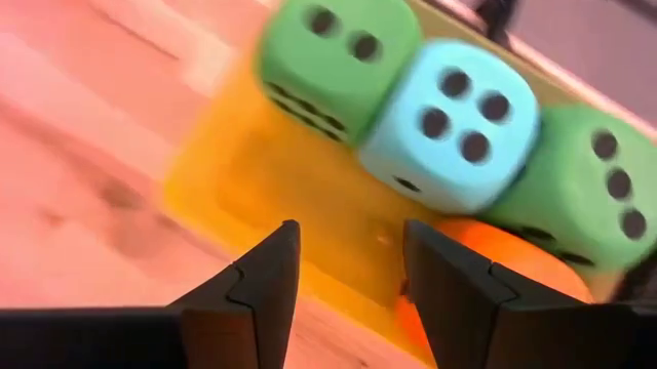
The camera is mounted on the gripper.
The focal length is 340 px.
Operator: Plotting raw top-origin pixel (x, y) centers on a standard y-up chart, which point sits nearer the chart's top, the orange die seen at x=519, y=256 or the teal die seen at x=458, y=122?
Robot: the orange die
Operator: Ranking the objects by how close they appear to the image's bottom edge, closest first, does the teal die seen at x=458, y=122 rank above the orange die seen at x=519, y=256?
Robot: no
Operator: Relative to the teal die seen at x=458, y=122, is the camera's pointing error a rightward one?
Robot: no
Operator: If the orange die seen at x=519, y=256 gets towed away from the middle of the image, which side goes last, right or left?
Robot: left
